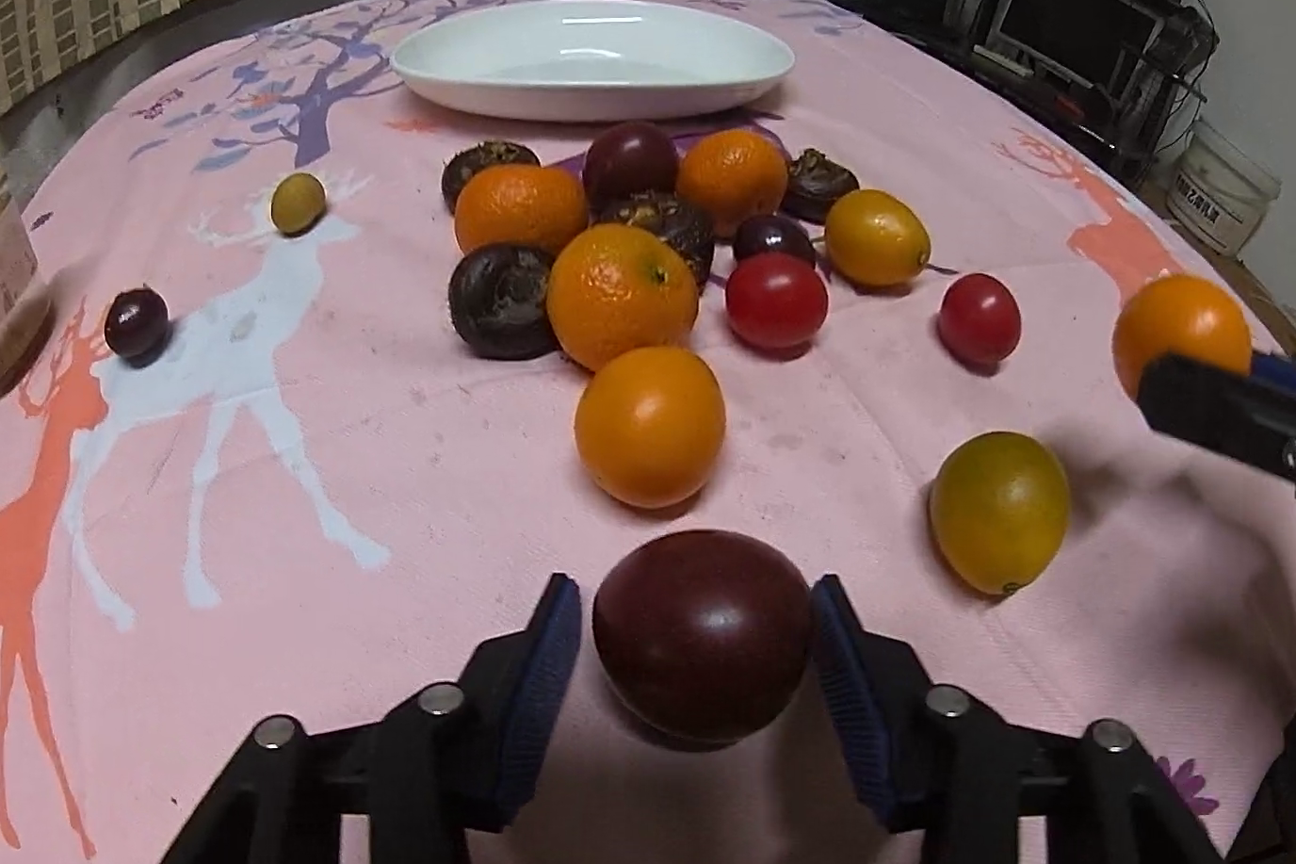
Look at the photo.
To give the yellow-green fruit at <1000, 512> more sideways clearance from the dark maroon fruit at <704, 636>, which way should the yellow-green fruit at <1000, 512> be slid in the image, left or right? Return JSON.
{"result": "right"}
Which side of the dark maroon fruit at <704, 636>, right or left in the camera view, faces away from the yellow-green fruit at <1000, 512>? Return JSON.
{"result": "left"}
